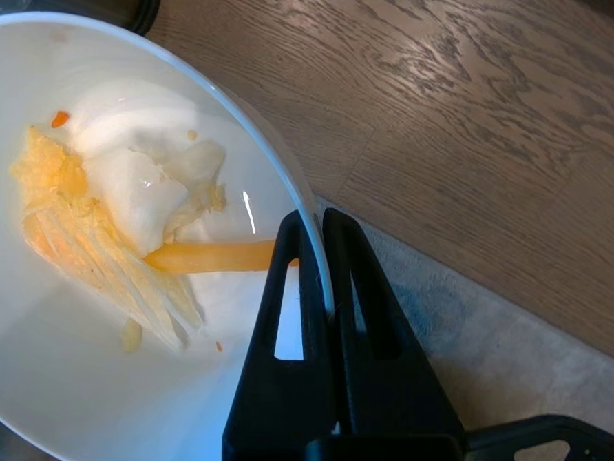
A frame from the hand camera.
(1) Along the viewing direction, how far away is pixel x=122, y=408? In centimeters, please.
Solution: 13.7 centimeters.
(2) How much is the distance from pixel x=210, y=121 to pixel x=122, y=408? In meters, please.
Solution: 0.094 meters.
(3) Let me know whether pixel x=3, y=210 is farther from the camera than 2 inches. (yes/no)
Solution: Yes.
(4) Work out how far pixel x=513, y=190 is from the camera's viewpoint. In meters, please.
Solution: 0.728 meters.
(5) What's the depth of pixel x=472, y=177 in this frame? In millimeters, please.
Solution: 729 millimeters.
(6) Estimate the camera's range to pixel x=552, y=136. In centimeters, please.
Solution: 70.0 centimeters.
